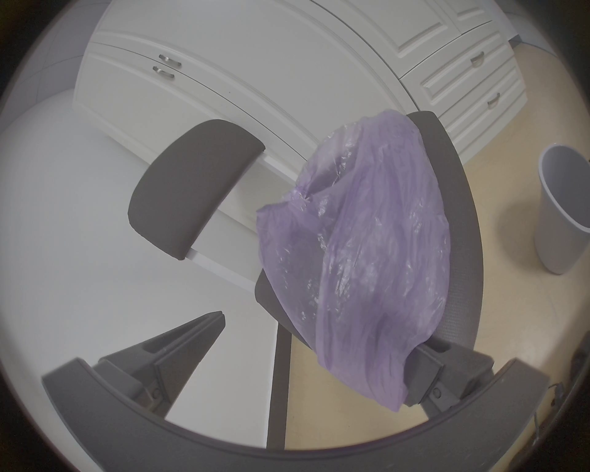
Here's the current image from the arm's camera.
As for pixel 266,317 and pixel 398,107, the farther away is pixel 266,317.
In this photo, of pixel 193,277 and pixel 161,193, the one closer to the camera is pixel 161,193.
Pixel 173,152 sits 30.4 centimeters from the camera.
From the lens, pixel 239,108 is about 39.1 centimeters away.
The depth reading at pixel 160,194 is 27.8 centimeters.
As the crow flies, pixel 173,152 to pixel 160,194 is 11.9 centimeters.
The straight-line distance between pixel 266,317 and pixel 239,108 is 87.5 centimeters.
